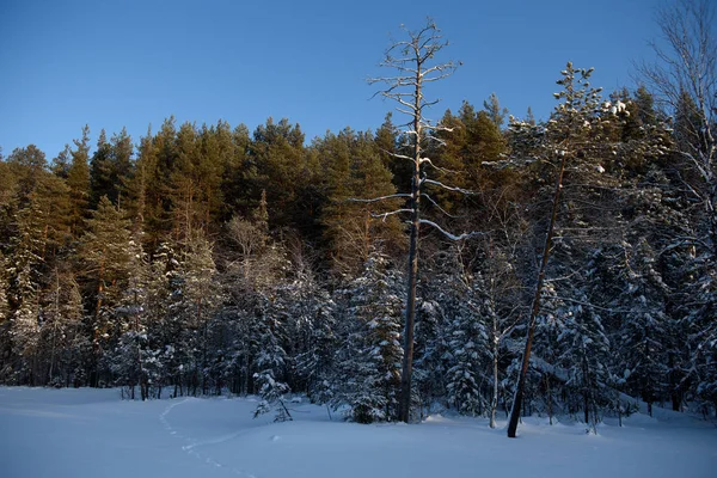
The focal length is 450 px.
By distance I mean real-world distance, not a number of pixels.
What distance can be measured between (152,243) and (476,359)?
29432 mm

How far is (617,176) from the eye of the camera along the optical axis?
1195 cm

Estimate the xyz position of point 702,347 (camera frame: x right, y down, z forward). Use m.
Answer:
(10.01, 3.15, 13.10)

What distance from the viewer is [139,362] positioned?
1035 inches

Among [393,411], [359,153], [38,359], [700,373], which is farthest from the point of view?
[38,359]

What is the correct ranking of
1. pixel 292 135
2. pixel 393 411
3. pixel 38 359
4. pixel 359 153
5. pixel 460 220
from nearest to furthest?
pixel 393 411, pixel 460 220, pixel 359 153, pixel 38 359, pixel 292 135

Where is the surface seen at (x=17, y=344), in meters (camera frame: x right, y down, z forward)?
(-25.69, 7.96, 33.84)

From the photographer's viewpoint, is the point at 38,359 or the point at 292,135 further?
the point at 292,135

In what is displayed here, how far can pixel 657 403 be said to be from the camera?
21.5 m

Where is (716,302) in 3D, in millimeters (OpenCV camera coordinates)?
(10787, 1927, 13547)

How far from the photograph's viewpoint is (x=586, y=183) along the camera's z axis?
11203 mm

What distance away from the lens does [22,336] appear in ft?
107

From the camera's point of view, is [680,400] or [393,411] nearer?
[393,411]

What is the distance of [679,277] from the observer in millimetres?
19672

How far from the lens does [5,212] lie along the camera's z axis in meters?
38.4

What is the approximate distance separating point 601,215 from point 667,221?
2.34 metres

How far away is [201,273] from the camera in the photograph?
1147 inches

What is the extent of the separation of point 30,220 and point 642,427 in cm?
4318

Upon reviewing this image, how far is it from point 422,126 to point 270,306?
16540mm

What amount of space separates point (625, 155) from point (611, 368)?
495 inches

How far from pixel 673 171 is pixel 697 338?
34.1ft

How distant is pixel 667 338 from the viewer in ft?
62.3

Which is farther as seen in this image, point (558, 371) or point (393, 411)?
point (558, 371)
